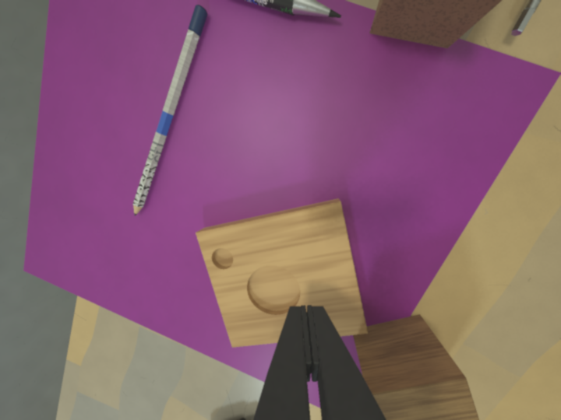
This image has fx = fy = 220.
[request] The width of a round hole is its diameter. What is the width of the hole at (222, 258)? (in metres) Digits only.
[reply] 0.016
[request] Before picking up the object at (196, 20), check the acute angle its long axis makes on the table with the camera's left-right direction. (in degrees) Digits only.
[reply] 64
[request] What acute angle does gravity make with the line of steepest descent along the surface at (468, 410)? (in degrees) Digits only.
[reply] 90
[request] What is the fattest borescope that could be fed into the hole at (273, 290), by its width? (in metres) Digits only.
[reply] 0.039
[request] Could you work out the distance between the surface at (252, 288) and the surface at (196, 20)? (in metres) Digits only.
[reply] 0.179
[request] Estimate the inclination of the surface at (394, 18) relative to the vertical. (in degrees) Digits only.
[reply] 0
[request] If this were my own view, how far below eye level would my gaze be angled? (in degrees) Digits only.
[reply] 76
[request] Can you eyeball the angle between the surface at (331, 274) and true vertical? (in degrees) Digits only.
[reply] 90
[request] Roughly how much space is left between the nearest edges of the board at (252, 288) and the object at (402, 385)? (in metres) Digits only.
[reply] 0.004
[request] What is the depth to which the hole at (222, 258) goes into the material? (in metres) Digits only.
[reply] 0.005
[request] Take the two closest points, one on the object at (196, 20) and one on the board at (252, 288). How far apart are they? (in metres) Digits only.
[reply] 0.049
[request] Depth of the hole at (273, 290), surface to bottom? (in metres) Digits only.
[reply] 0.004
